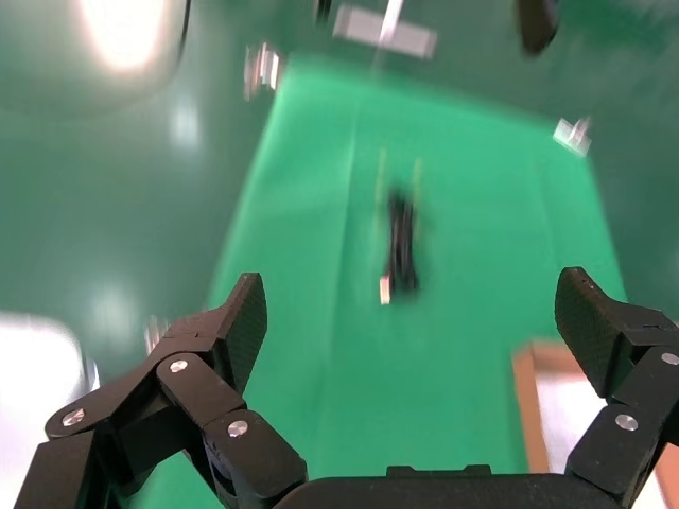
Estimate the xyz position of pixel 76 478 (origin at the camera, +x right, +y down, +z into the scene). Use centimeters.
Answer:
(-4.2, 3.6, 7.8)

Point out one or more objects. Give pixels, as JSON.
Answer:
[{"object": "data cable", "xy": [400, 237]}]

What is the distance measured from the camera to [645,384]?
0.084 meters

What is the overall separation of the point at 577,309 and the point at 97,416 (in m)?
0.121

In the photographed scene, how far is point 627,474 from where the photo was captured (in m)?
0.066

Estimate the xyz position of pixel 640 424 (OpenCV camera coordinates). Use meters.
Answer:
(0.052, 0.030, 0.075)

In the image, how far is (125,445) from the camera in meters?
0.095

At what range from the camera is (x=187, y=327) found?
11.9cm

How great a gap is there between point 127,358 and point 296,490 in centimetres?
40.9

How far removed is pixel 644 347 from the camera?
3.88 inches

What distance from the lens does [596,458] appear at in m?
0.069

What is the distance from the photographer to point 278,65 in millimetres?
653

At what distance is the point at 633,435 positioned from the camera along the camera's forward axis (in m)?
0.073
